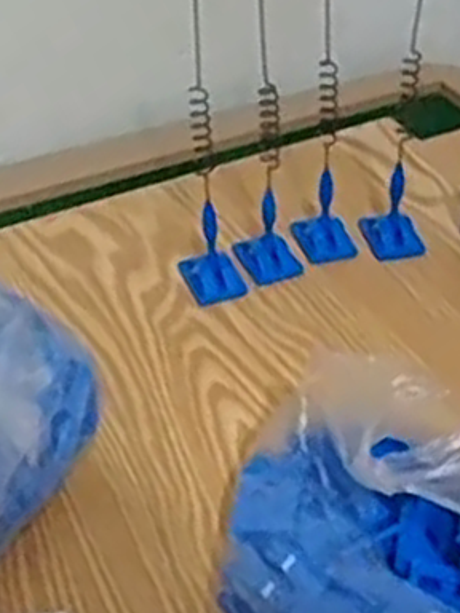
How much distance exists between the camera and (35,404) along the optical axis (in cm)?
58.8

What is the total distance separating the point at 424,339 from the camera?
27.98 inches

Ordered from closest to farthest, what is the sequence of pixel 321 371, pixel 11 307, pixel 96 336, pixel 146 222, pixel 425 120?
pixel 321 371, pixel 11 307, pixel 96 336, pixel 146 222, pixel 425 120

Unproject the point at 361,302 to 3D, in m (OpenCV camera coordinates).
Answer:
(0.085, -0.003, 0.742)

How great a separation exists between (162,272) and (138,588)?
245 millimetres

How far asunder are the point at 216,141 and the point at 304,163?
162 mm

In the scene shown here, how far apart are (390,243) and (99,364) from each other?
220 millimetres

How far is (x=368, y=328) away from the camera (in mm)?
721

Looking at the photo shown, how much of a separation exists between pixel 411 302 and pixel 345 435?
0.762ft

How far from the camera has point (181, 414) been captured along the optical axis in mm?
665

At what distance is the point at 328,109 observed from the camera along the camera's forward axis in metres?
0.72

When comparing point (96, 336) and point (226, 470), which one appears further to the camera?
point (96, 336)

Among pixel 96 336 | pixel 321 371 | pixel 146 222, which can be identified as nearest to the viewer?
pixel 321 371

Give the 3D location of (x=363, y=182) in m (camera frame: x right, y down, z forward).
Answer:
(0.098, -0.091, 0.842)

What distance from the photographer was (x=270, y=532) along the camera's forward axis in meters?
0.55

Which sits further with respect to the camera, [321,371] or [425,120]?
[425,120]

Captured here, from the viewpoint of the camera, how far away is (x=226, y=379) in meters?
0.69

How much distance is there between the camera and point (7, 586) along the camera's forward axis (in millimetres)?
572

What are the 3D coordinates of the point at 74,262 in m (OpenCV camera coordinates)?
(-0.104, -0.030, 0.764)

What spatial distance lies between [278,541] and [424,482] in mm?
86

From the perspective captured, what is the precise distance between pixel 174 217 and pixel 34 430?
10.63 inches

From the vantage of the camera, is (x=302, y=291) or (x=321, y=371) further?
(x=302, y=291)

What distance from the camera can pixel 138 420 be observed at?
25.99 inches
